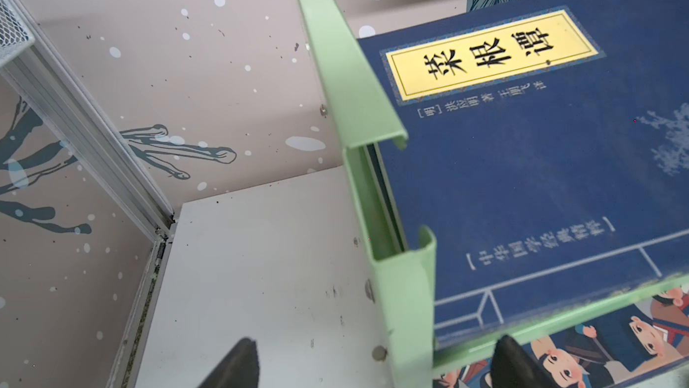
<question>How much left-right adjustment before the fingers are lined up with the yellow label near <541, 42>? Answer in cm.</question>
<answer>I need to move sideways to line up with the yellow label near <541, 42>, and the move is 8.0cm right.</answer>
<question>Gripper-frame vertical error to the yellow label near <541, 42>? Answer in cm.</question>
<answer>From the hand camera's perspective, the yellow label near <541, 42> is offset from the gripper centerline by 6.4cm up.</answer>
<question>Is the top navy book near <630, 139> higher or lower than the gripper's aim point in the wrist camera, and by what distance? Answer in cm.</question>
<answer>On the wrist cam picture, the top navy book near <630, 139> is away from where the fingers aim, vertically, by 3.8cm up.</answer>
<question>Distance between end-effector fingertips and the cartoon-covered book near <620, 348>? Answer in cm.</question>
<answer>The cartoon-covered book near <620, 348> lies roughly 21.4cm from the fingertips.</answer>
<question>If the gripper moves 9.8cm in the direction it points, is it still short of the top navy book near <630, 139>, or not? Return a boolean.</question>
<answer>False</answer>
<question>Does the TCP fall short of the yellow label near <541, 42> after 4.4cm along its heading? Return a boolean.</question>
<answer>True</answer>
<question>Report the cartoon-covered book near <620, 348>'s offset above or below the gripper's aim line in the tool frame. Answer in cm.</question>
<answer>The up/down move of the end effector in its own frame that lines it up with the cartoon-covered book near <620, 348> is 11.2cm down.</answer>
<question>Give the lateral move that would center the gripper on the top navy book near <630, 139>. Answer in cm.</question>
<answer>The arm's lateral step to align the jaws with the top navy book near <630, 139> is 9.7cm right.</answer>
